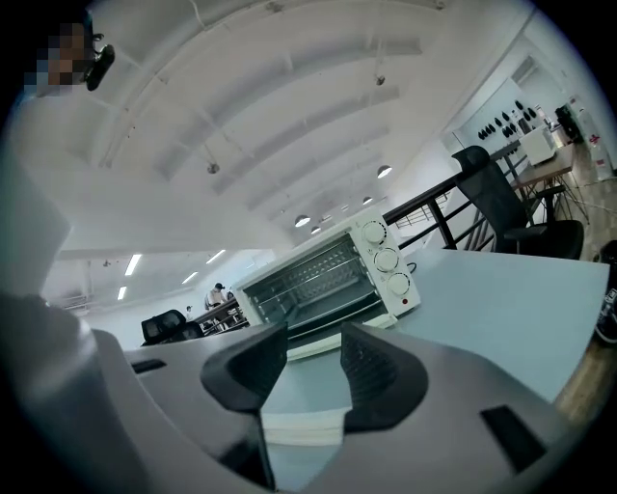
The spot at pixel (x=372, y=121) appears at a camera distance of 2967 millimetres.
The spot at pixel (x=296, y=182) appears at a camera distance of 4241 millimetres.
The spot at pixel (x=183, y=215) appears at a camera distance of 2243 millimetres.
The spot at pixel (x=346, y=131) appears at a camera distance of 3140 millimetres.
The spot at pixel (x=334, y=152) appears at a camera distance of 3699 millimetres.
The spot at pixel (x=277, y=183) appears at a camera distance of 3961 millimetres.
